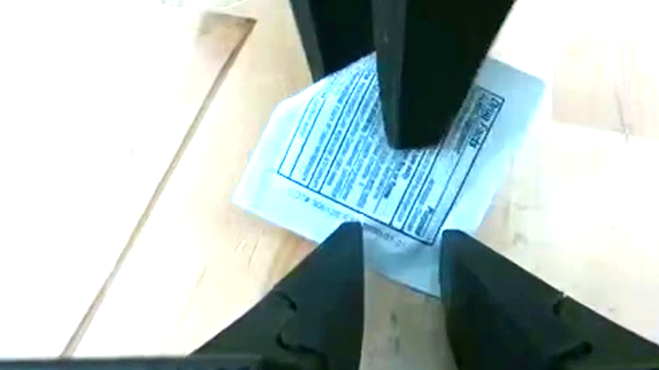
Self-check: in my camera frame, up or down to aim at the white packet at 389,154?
Nudge it up.
